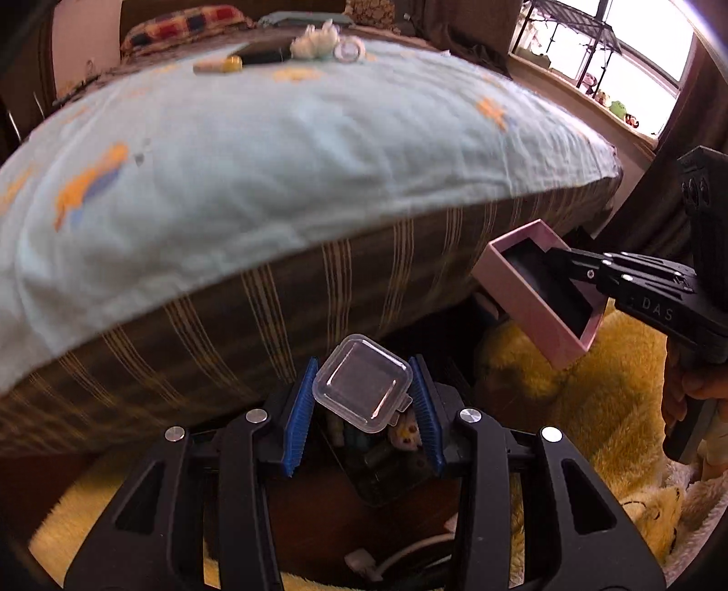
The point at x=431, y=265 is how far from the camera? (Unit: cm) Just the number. 18.1
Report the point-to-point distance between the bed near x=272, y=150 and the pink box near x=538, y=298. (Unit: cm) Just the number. 14.0
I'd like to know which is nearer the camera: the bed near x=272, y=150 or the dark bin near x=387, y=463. bed
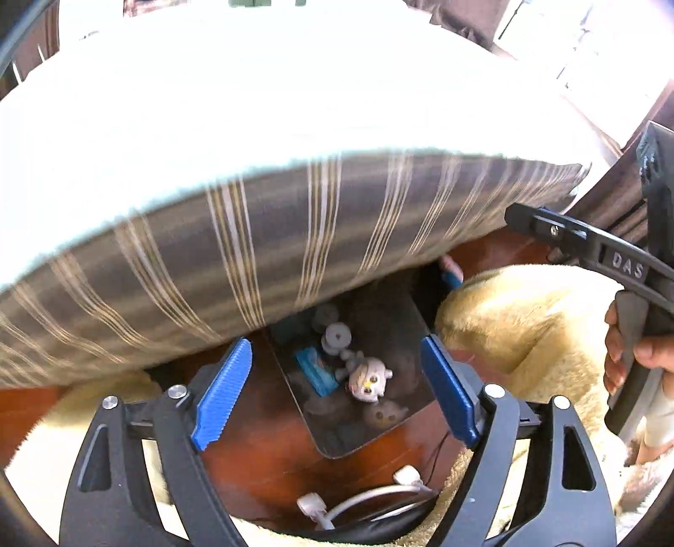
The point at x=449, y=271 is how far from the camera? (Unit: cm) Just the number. 55.7
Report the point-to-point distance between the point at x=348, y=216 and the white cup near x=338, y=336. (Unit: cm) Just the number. 35.2
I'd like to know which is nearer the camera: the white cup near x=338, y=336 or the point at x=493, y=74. point at x=493, y=74
